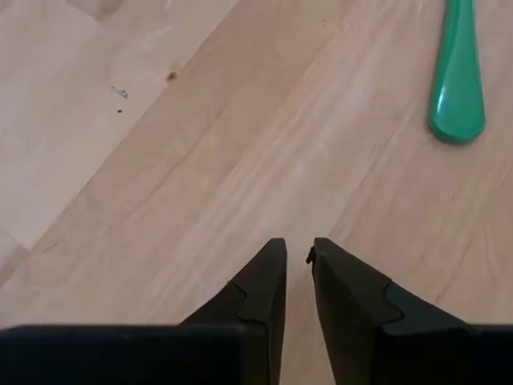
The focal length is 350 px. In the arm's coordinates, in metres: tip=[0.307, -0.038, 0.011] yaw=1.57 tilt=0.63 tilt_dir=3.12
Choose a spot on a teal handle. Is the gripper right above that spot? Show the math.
Teal handle: at (457, 107)
Going straight down, the gripper lands at: (294, 265)
Offset right in the image: about 0.070 m
Offset up in the image: about 0.065 m
Image right, in the arm's axes = (cos(yaw), sin(yaw)) = (cos(1.57), sin(1.57)) = (0.001, 1.000)
Image up, in the arm's axes = (-sin(yaw), cos(yaw)) = (-1.000, 0.001)
Move = offset right * image right + offset up * image up = 0.070 * (0.001, 1.000) + 0.065 * (-1.000, 0.001) = (-0.065, 0.070) m
New position = tip + move = (0.307, -0.038) + (-0.065, 0.070) = (0.242, 0.032) m
Distance to move = sqrt((-0.065)^2 + 0.070^2) = 0.096 m
Lined up (within 0.02 m)? 0.096 >= 0.02, so no
